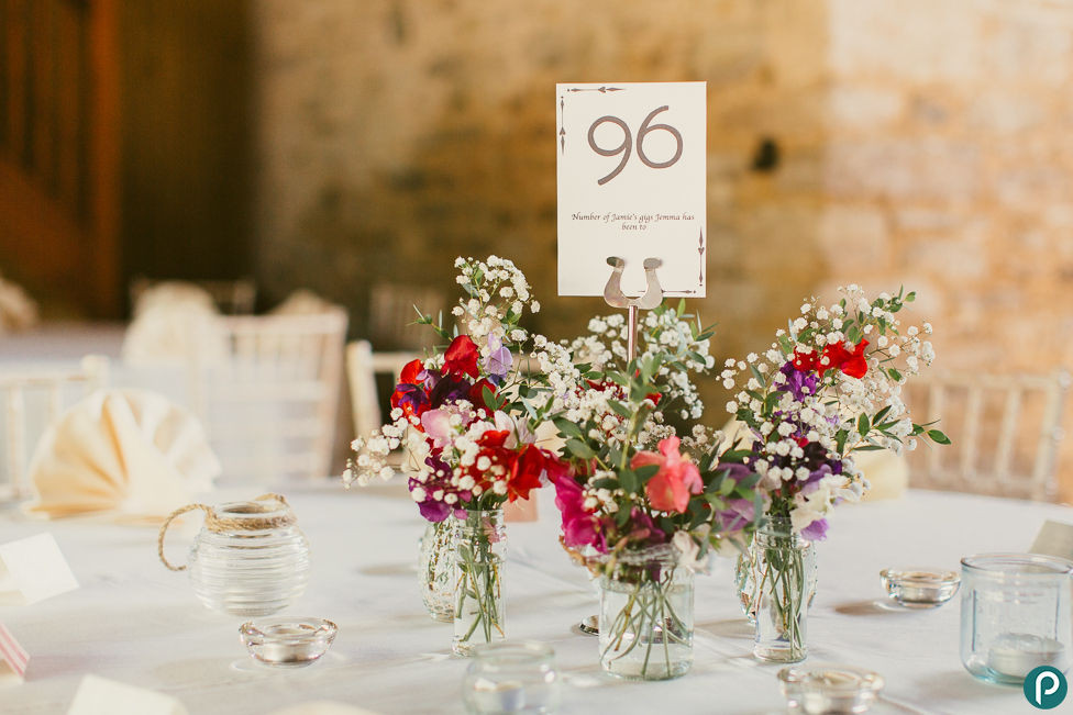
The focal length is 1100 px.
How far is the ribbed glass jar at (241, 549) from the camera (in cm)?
116.7
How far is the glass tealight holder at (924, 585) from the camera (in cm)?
122.1
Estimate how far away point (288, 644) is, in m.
1.024
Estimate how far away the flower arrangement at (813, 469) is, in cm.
97.2
